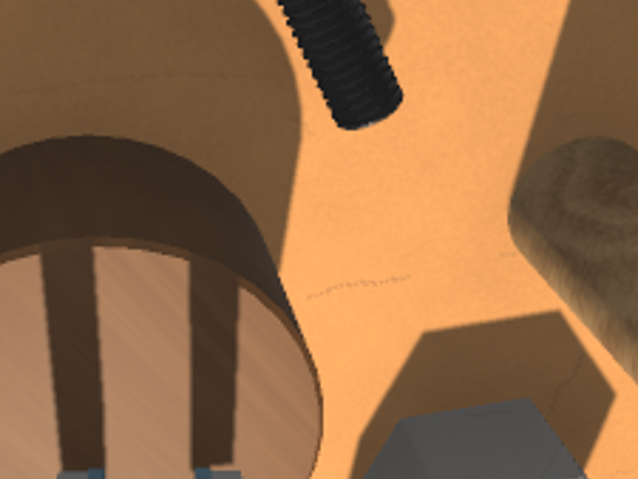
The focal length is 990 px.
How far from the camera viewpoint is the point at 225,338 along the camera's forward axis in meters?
0.116

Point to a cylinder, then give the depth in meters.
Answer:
[83,367], 0.114 meters

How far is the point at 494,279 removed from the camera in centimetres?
16.2

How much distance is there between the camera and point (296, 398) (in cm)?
12.3

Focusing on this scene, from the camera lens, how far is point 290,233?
150 millimetres

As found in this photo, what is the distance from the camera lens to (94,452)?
120mm

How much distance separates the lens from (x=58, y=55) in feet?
0.422

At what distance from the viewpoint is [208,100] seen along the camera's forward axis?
137 mm
